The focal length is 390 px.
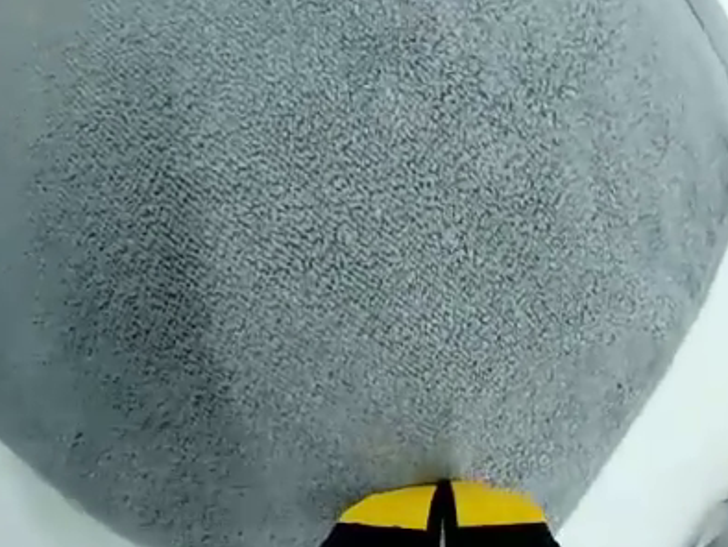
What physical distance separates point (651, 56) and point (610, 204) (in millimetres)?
72

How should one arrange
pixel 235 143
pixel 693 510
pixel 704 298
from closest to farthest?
pixel 235 143
pixel 704 298
pixel 693 510

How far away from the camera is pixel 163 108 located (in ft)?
0.269

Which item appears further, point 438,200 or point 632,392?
point 632,392

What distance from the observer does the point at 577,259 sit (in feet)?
0.355

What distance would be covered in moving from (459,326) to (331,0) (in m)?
0.096

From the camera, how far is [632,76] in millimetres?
104

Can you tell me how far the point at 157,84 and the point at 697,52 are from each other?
0.217 meters

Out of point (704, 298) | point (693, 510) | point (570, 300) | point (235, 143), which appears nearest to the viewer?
point (235, 143)

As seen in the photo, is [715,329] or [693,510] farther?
[693,510]

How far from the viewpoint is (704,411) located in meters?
0.145

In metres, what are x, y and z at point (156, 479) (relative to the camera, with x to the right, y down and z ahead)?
(-0.063, 0.056, 0.090)

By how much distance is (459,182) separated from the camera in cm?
9.8

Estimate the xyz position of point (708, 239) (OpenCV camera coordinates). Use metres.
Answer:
(0.152, -0.020, 0.124)

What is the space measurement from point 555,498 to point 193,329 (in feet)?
0.466

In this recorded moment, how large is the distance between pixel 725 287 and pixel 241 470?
8.92 inches

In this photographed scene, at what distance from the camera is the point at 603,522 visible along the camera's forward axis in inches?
5.34

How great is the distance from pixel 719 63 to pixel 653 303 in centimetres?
14.7

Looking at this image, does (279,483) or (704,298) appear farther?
(704,298)

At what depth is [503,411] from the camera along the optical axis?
4.20 inches

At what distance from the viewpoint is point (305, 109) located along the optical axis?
3.45 inches

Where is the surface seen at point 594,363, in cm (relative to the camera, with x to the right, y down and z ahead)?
(7.8, 3.0, 11.3)

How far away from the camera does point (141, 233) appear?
0.279ft
